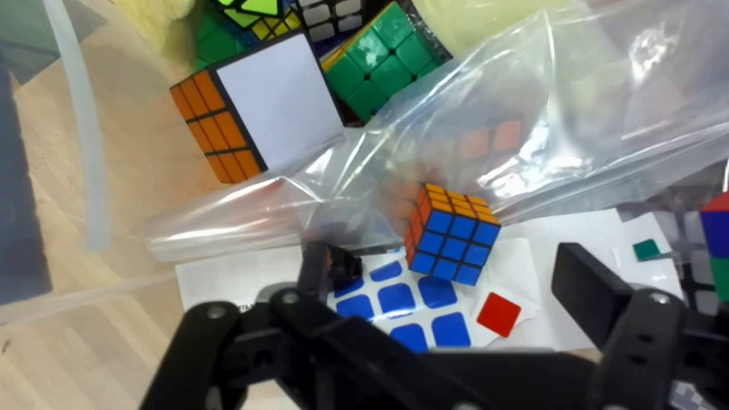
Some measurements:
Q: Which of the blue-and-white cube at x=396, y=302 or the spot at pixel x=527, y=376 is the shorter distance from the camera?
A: the spot at pixel x=527, y=376
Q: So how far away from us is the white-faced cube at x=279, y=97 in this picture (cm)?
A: 19.2 cm
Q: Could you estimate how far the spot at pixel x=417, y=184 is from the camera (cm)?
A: 18.8 cm
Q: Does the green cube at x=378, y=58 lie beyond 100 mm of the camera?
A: yes
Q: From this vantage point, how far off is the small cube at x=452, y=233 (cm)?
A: 16.6 cm
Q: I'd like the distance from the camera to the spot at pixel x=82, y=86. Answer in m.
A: 0.134 m
